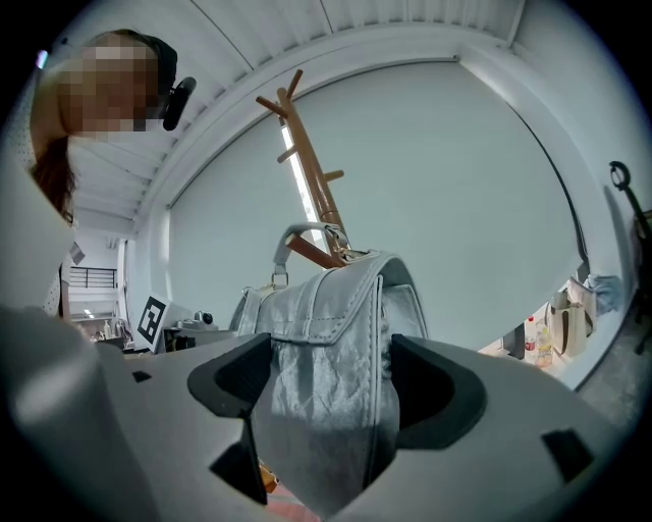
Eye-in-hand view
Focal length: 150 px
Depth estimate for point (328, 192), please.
23.9 cm

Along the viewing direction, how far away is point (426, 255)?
57.6 cm

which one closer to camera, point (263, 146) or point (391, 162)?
point (391, 162)

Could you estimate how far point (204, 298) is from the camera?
97.8 cm

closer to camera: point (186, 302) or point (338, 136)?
point (338, 136)

